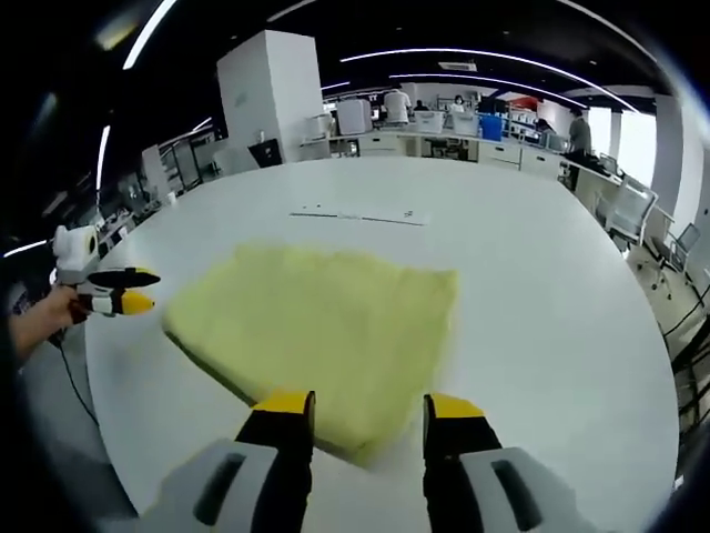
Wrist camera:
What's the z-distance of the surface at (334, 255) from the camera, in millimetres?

About 318 millimetres from the camera.

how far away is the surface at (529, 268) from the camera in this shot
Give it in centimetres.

Close to 26.4 centimetres.

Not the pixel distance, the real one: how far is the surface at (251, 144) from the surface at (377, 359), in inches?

Straight line: 125.4 inches.

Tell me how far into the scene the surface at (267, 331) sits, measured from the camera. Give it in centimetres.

It's 22.3 centimetres away.

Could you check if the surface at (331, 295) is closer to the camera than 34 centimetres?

yes

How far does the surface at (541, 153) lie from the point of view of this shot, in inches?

The depth is 54.5 inches.

